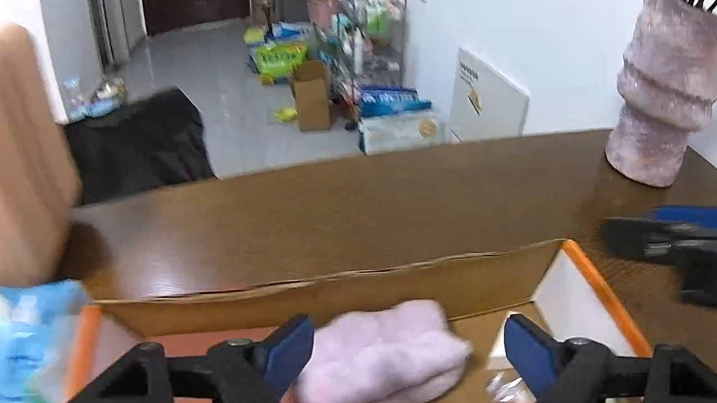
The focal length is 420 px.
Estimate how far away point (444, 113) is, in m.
1.570
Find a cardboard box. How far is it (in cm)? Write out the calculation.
Position in the image: (311, 76)
Edge pixels: (293, 97), (328, 94)
Span in the image = sqrt((328 - 293)^2 + (97 - 94)^2) = 35 px
True span ≈ 16.7 cm
Depth = focal length * true span / span in the image = 420 * 16.7 / 35 = 200.4 cm
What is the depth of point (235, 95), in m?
2.327
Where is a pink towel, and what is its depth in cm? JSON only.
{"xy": [373, 366], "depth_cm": 23.0}
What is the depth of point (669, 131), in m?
0.423
